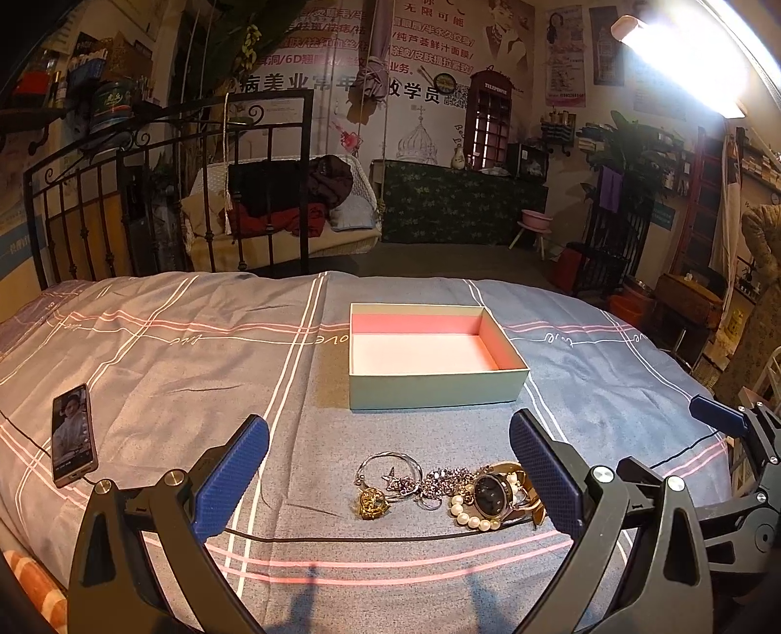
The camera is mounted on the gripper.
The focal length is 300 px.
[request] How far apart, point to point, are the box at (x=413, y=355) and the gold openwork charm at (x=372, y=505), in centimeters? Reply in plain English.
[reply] The segment joining the box at (x=413, y=355) and the gold openwork charm at (x=372, y=505) has a length of 23.0 cm.
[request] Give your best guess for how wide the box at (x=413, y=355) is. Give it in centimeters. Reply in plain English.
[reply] The breadth of the box at (x=413, y=355) is about 22.1 cm.
